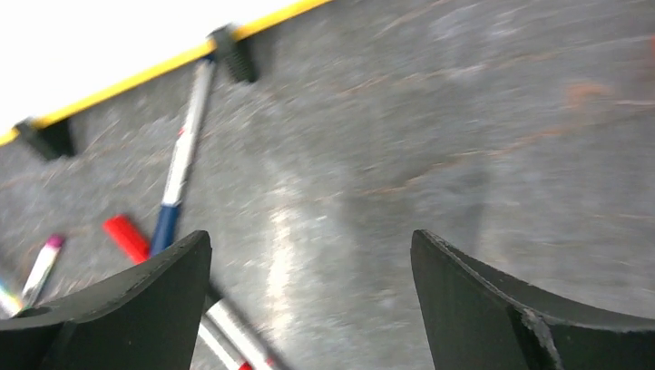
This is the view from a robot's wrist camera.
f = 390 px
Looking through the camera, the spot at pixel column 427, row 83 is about 0.220 m away.
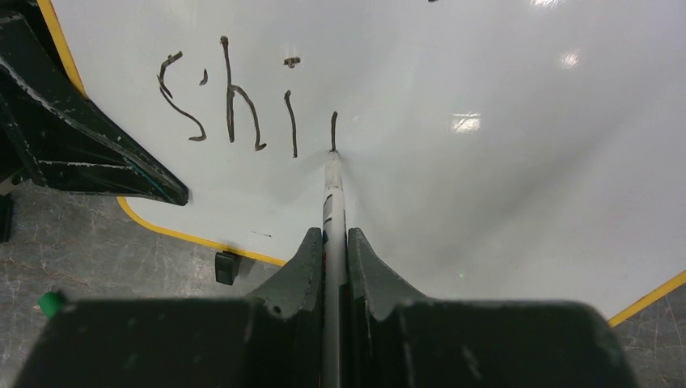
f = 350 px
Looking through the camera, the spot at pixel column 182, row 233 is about 0.255 m away.
